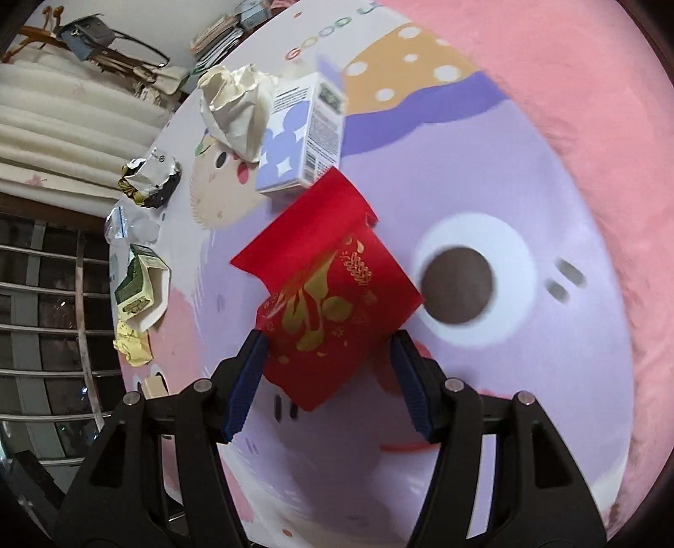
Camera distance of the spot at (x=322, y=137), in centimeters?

Around 14.0 centimeters.

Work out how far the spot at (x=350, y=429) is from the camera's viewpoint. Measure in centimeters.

Roughly 13.6 centimeters from the viewpoint.

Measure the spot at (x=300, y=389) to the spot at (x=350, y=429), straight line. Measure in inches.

That's roughly 1.9 inches.

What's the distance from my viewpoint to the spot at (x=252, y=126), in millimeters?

The spot at (x=252, y=126) sits about 160 millimeters away.

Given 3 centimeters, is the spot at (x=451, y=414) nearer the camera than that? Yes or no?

No

